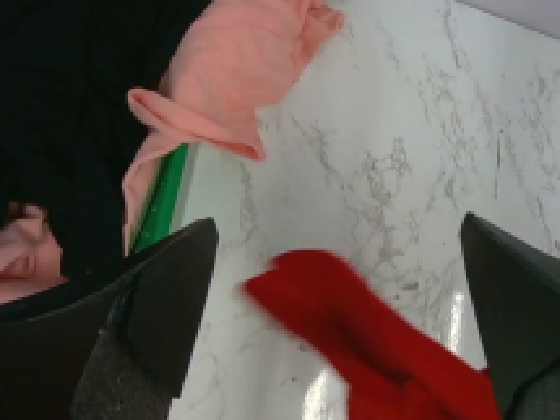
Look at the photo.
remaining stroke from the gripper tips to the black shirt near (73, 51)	10.2 in
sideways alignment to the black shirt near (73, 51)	9.7 in to the left
